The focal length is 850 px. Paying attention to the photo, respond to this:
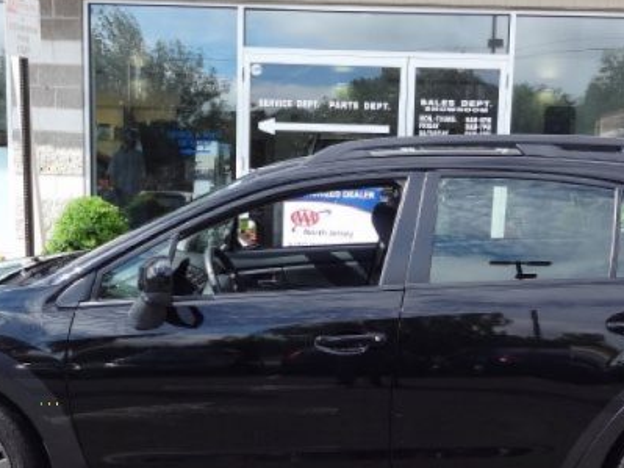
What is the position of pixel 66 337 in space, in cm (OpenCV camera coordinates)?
(-98, 42, 341)

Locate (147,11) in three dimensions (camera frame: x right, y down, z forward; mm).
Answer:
(-1793, -2413, 9710)

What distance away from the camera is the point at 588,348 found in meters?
3.23

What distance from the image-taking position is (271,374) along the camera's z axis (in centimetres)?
332

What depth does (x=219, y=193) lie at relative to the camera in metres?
3.60

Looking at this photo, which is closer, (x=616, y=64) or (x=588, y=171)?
(x=588, y=171)

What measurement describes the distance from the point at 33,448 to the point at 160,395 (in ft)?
1.96

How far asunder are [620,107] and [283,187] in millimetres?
6971

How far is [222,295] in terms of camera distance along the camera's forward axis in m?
3.47

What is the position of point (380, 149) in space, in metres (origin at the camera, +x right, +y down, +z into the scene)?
(0.30, -0.36, 3.69)

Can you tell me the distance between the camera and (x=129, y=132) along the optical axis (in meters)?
9.85

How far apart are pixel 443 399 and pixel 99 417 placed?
1381 millimetres

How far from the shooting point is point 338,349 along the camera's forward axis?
3303 mm

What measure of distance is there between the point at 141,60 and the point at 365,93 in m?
2.53

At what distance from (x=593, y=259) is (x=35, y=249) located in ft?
20.7

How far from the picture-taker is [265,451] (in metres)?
3.34

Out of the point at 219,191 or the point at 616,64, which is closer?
the point at 219,191

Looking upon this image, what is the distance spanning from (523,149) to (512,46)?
20.0ft

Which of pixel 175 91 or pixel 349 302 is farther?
pixel 175 91

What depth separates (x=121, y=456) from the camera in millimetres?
3399

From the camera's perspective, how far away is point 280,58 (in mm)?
9518
